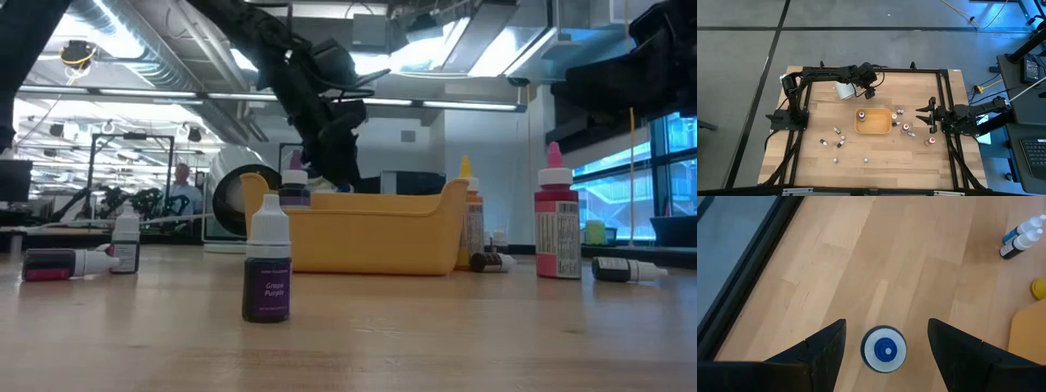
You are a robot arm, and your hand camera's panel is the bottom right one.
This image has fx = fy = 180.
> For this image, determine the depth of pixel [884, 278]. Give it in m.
~0.216 m
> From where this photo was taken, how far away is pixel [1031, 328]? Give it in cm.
~16.8 cm
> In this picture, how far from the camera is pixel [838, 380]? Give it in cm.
~7.6 cm
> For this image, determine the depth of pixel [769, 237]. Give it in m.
~0.214 m
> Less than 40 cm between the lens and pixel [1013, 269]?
Yep
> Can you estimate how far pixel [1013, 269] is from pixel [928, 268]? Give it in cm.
~10.4 cm
